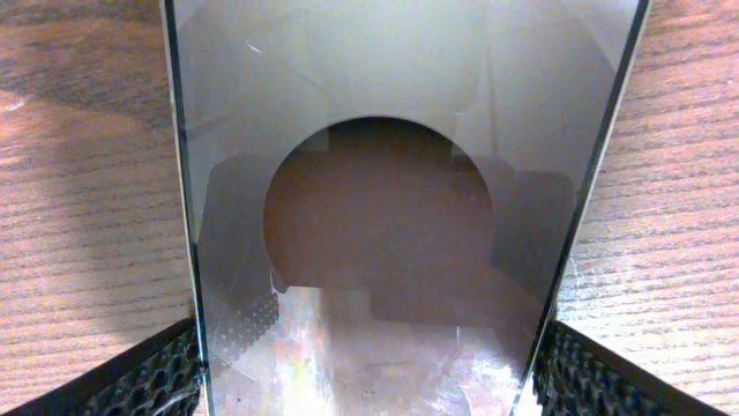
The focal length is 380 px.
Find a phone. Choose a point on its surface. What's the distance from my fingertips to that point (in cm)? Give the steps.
Where the fingertips would meet: at (369, 341), depth ≈ 9.5 cm
Phone: at (394, 123), depth ≈ 7.5 cm
Forward = object depth - fingertip depth = 7.5 - 9.5 = -2.0 cm
Right of the fingertips ≈ 0.5 cm
Down from the fingertips ≈ -5.1 cm
Distance = √(forward² + right² + down²) = √((-2.0)² + 0.5² + (-5.1)²) = 5.5 cm
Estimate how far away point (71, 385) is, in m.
0.061
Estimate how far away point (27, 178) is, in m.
0.080
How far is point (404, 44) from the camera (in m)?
0.069
